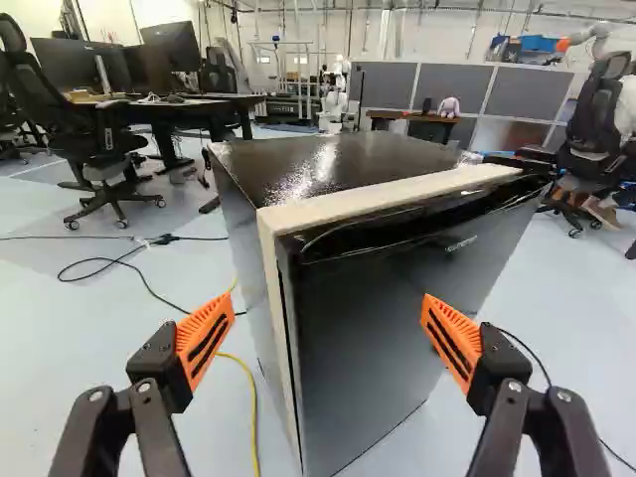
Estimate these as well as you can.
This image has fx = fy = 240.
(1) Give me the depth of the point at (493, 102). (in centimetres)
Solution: 292.8 centimetres
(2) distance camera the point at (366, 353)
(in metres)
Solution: 0.342 metres
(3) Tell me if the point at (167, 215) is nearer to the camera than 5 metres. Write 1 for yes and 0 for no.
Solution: 1
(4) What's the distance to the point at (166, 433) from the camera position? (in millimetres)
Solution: 86 millimetres
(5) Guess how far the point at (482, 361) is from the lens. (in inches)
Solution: 4.4 inches
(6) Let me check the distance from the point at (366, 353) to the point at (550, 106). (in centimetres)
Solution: 408.2 centimetres
